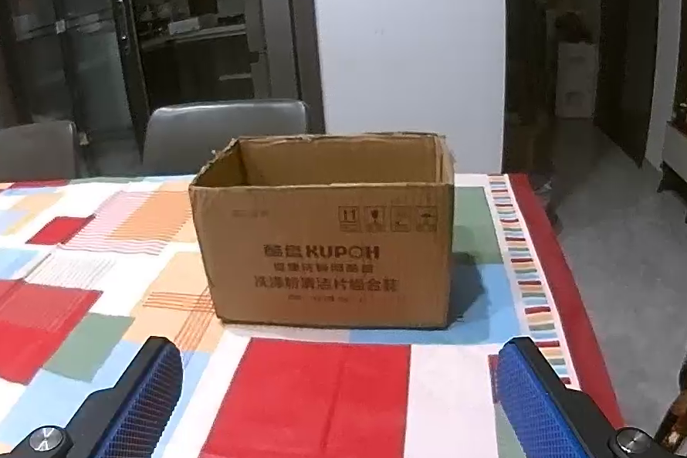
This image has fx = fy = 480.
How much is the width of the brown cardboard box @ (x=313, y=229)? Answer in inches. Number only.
8.9
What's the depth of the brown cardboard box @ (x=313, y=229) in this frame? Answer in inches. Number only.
15.9
